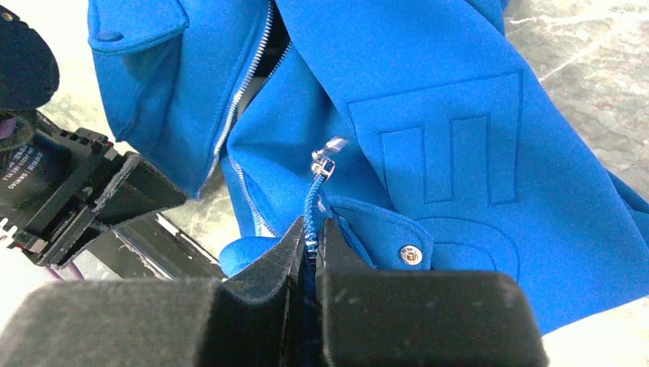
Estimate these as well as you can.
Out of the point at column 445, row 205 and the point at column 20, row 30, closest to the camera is the point at column 20, row 30.
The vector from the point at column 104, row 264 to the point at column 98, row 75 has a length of 30.0 cm.
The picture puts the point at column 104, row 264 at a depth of 43.8 cm.
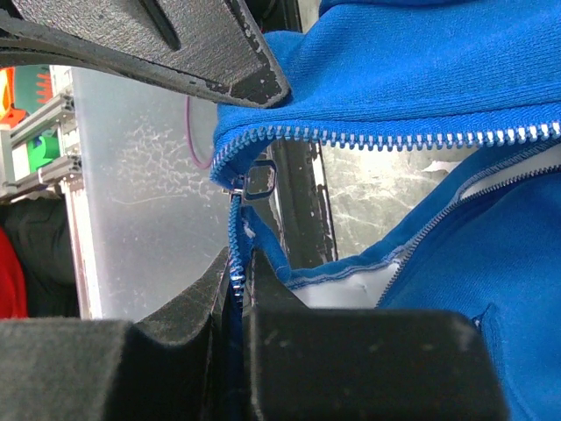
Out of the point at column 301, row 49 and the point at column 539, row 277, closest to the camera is the point at column 301, row 49.
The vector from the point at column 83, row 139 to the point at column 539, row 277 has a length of 72.2 cm.
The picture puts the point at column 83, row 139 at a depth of 69.9 cm.
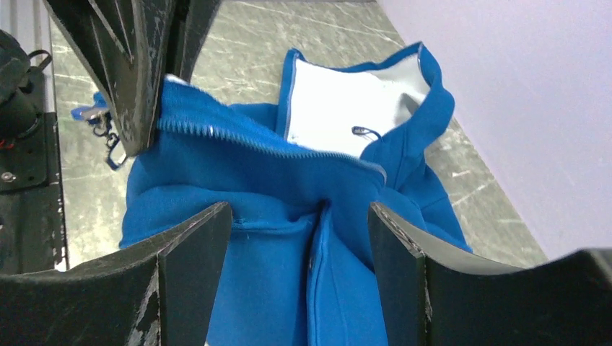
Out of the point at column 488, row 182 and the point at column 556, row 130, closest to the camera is the point at column 556, row 130.
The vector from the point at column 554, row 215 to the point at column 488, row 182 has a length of 11.8 cm.
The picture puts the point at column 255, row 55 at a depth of 60.3 cm.
